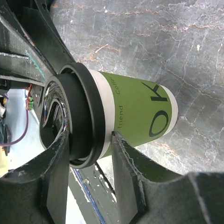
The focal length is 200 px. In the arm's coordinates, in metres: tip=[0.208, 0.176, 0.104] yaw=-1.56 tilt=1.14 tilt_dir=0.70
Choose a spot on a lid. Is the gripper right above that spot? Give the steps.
Lid: at (77, 117)
Going straight down, the gripper lands at: (157, 125)
Gap right in the image: about 0.003 m
Gap up in the image: about 0.015 m
Image right, in the arm's axes = (cos(yaw), sin(yaw)) = (cos(-1.56), sin(-1.56)) = (0.011, -1.000)
Image up, in the arm's axes = (-sin(yaw), cos(yaw)) = (1.000, 0.011)
Move = gap right * image right + gap up * image up = 0.003 * (0.011, -1.000) + 0.015 * (1.000, 0.011) = (0.015, -0.003) m
Target = tip + move = (0.208, 0.176) + (0.015, -0.003) = (0.223, 0.173) m
Length of the move = sqrt(0.015^2 + (-0.003)^2) = 0.015 m
Lined up (within 0.02 m)? 0.015 < 0.02, so yes
